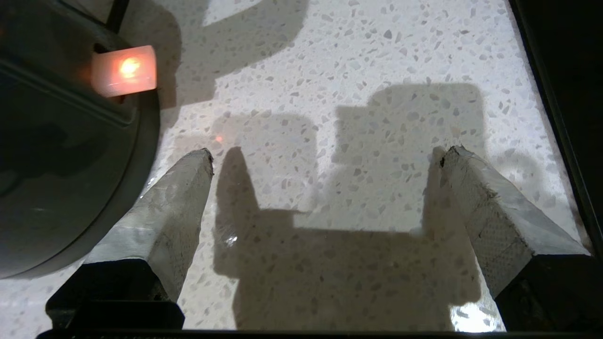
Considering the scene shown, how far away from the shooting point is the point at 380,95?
0.148 m

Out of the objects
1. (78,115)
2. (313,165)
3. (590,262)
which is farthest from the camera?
(313,165)

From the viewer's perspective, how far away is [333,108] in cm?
15.0

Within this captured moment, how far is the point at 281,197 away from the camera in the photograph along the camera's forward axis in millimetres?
145

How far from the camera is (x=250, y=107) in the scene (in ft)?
0.517

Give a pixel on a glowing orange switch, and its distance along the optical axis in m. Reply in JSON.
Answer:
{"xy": [123, 70], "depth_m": 0.121}

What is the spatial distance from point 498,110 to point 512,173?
0.029 meters

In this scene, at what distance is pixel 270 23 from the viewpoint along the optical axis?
0.543 ft

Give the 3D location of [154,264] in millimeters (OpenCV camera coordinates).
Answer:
(-37, 22, 76)

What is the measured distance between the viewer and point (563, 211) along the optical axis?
0.411 feet

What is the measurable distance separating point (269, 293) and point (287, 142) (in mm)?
71

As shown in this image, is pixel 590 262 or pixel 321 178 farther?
pixel 321 178

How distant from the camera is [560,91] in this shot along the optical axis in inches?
5.13

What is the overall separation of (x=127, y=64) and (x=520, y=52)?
174 mm

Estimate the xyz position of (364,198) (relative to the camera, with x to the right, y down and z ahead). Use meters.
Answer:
(0.028, 0.011, 0.139)

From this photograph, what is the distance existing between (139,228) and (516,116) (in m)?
0.156

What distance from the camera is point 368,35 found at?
15.5 centimetres

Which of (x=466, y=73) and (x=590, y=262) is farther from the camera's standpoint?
(x=466, y=73)
